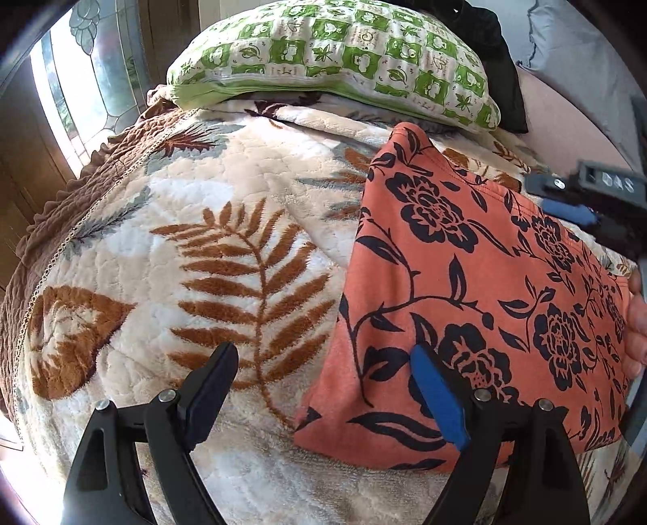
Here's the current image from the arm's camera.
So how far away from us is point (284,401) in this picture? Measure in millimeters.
About 120 mm.
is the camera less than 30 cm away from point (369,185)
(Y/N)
Y.
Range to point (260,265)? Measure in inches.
The camera is 6.5 in from point (260,265).
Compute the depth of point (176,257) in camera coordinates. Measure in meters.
That's 0.164 m.
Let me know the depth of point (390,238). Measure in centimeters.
Approximately 14.4 cm.
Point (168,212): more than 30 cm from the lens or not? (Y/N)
N.
